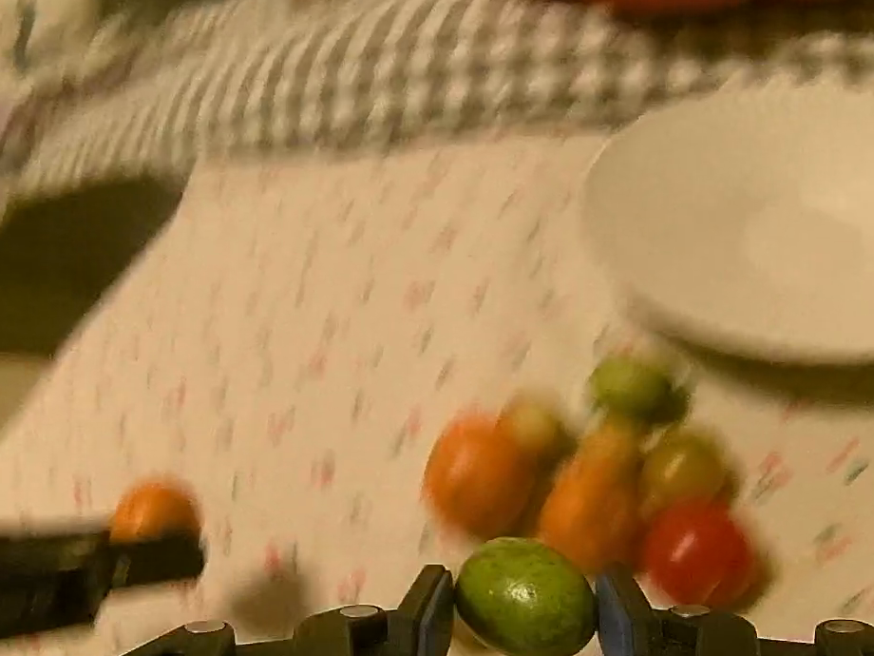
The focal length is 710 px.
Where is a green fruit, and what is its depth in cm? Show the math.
Location: (524, 597)
Endpoints: (501, 652), (553, 549)
Size in pixels = √((553 − 501)² + (652 − 549)²) = 115 px
Actual size ≈ 2.2 cm
Distance = focal length × actual size / size in pixels = 710 × 2.2 / 115 = 13.6 cm
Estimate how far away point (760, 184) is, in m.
0.345
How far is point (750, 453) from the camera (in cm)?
25.6
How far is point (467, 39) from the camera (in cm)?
45.6
